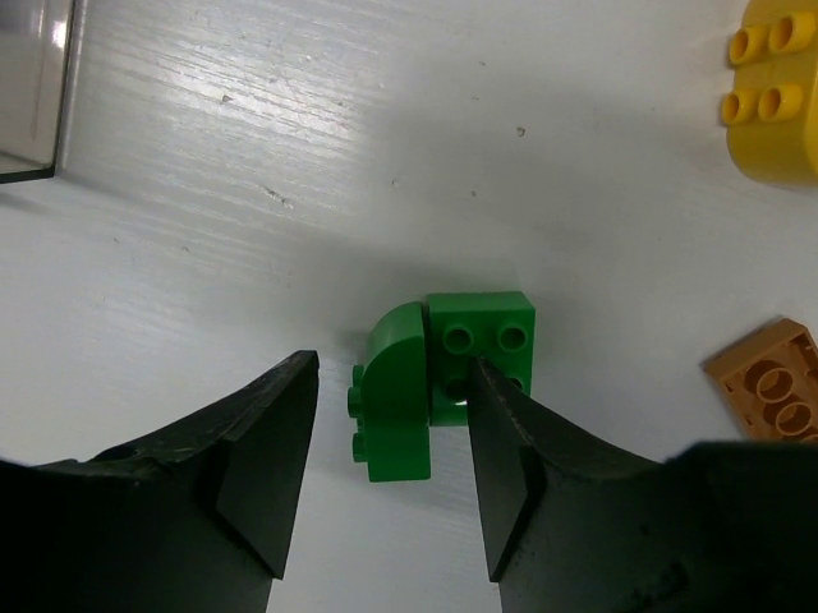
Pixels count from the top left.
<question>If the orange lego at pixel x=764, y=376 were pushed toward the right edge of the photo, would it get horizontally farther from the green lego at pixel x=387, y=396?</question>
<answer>yes</answer>
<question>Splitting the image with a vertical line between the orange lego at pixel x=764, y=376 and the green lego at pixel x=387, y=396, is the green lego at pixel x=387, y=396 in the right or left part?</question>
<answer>left</answer>
